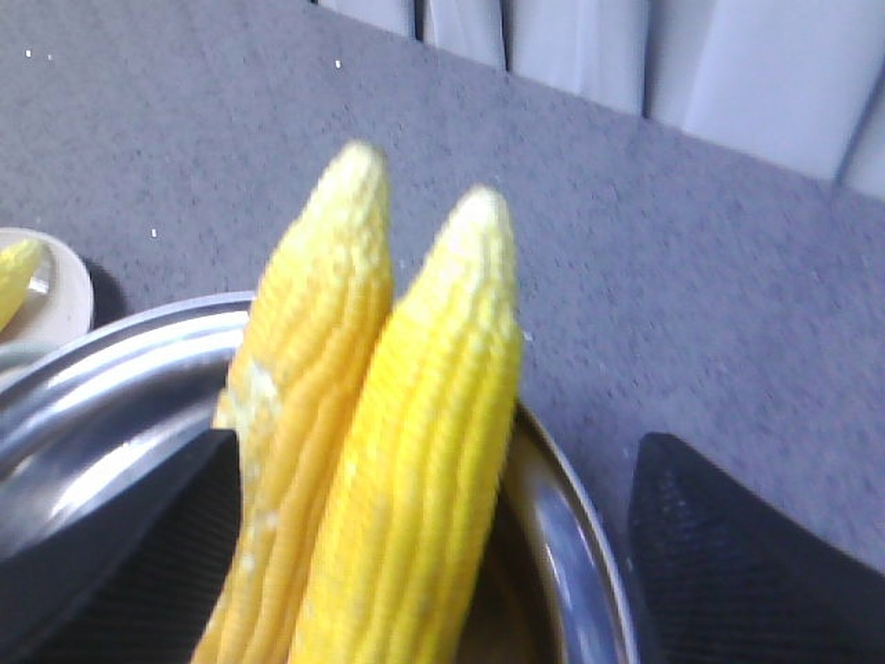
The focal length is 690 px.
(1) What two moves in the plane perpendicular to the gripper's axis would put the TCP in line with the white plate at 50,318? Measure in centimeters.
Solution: Move the gripper 23.7 cm to the left and 8.6 cm down.
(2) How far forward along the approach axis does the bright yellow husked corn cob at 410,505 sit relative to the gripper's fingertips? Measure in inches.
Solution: About 2.0 in.
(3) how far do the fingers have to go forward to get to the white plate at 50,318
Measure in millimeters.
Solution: Roughly 295 mm.
